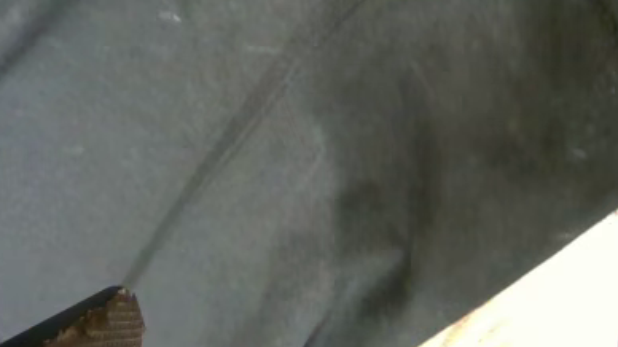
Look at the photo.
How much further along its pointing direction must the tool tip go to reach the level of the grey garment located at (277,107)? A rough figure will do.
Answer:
3 in ahead.
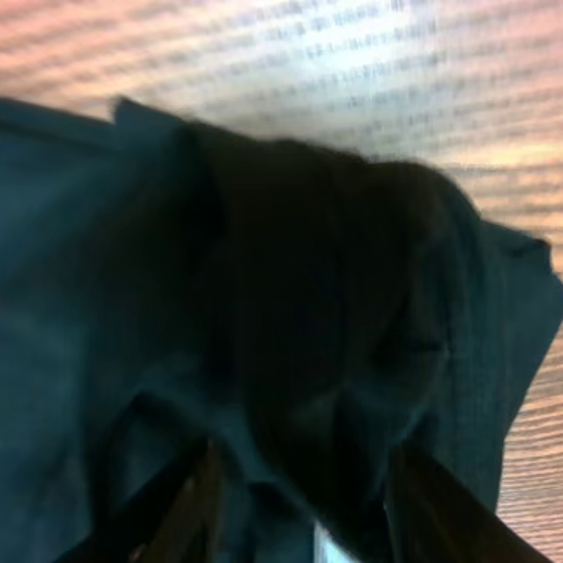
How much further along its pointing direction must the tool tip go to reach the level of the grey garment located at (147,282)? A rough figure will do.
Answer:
3 in ahead.
